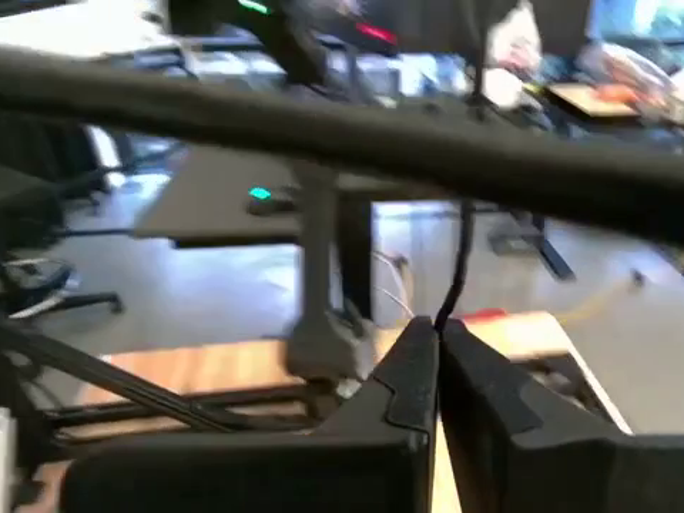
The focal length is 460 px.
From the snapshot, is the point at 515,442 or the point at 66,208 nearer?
the point at 515,442

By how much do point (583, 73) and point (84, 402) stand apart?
243.9cm

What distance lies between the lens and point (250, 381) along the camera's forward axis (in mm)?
709

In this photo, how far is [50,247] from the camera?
260.2cm

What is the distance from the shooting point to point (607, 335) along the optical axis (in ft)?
6.01

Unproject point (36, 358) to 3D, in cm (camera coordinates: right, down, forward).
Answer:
(-33.0, 11.1, 53.5)

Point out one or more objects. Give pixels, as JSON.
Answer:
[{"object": "thin cord", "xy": [449, 305]}]

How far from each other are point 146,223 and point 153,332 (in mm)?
1256

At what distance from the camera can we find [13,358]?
1.860 feet

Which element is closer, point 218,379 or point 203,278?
point 218,379

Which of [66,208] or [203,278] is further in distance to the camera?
[66,208]

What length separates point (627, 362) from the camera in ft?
5.59

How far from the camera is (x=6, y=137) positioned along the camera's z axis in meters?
2.31

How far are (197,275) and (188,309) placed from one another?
26.6 cm

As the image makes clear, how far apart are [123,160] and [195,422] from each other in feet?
9.16

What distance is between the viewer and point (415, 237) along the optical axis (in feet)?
8.48

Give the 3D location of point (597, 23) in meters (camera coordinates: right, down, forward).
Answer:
(1.737, -1.590, 2.931)

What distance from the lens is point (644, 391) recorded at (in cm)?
158.4
